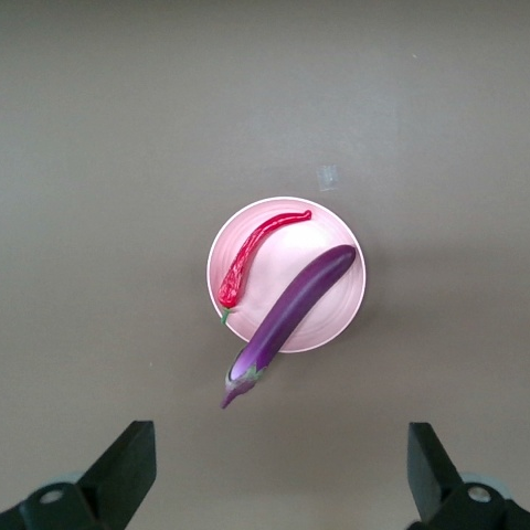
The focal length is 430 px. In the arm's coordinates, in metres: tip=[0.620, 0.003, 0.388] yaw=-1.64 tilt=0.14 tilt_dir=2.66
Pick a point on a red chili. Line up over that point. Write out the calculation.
Red chili: pixel (234, 281)
Where the gripper would land: (318, 257)
Gap right in the picture ≈ -0.103 m
Gap up in the picture ≈ -0.028 m
Picture right, in the arm's axes = (cos(yaw), sin(yaw)) = (cos(-1.64), sin(-1.64)) = (-0.069, -0.998)
Picture up, in the arm's axes = (-sin(yaw), cos(yaw)) = (0.998, -0.069)
Move = gap right · picture right + gap up · picture up = -0.103 · (-0.069, -0.998) + (-0.028) · (0.998, -0.069) = (-0.021, 0.105) m
Target = tip + move = (0.620, 0.003) + (-0.021, 0.105) = (0.599, 0.108) m
Length of the move = √((-0.021)² + 0.105²) = 0.107 m
Already lined up (within 0.02 m)? 0.107 ≥ 0.02, so no
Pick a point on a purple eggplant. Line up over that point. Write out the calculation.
Purple eggplant: pixel (330, 265)
Where the gripper would land: (318, 257)
Gap right in the picture ≈ 0.015 m
Gap up in the picture ≈ -0.008 m
Picture right, in the arm's axes = (cos(yaw), sin(yaw)) = (cos(-1.64), sin(-1.64)) = (-0.069, -0.998)
Picture up, in the arm's axes = (-sin(yaw), cos(yaw)) = (0.998, -0.069)
Move = gap right · picture right + gap up · picture up = 0.015 · (-0.069, -0.998) + (-0.008) · (0.998, -0.069) = (-0.009, -0.014) m
Target = tip + move = (0.620, 0.003) + (-0.009, -0.014) = (0.611, -0.011) m
Length of the move = √((-0.009)² + (-0.014)²) = 0.017 m
Already lined up (within 0.02 m)? 0.017 < 0.02, so yes
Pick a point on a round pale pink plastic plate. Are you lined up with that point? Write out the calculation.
Round pale pink plastic plate: pixel (293, 245)
Where the gripper would land: (318, 257)
Gap right in the picture ≈ -0.033 m
Gap up in the picture ≈ 0.011 m
Picture right, in the arm's axes = (cos(yaw), sin(yaw)) = (cos(-1.64), sin(-1.64)) = (-0.069, -0.998)
Picture up, in the arm's axes = (-sin(yaw), cos(yaw)) = (0.998, -0.069)
Move = gap right · picture right + gap up · picture up = -0.033 · (-0.069, -0.998) + 0.011 · (0.998, -0.069) = (0.013, 0.032) m
Target = tip + move = (0.620, 0.003) + (0.013, 0.032) = (0.633, 0.035) m
Length of the move = √(0.013² + 0.032²) = 0.035 m
Lined up (within 0.02 m)? 0.035 ≥ 0.02, so no
